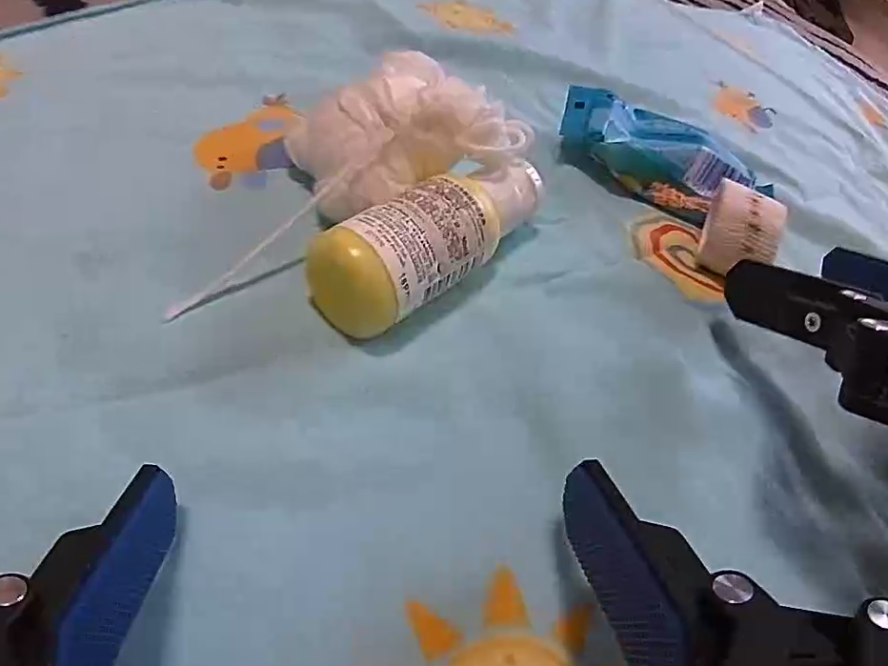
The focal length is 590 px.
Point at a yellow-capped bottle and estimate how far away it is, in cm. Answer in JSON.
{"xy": [397, 255], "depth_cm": 14.7}
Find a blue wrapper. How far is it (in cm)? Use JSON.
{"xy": [672, 165], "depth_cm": 20.2}
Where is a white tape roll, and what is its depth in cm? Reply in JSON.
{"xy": [746, 220], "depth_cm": 16.6}
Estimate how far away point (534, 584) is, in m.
0.117
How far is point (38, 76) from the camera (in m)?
0.247
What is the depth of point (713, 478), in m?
0.134
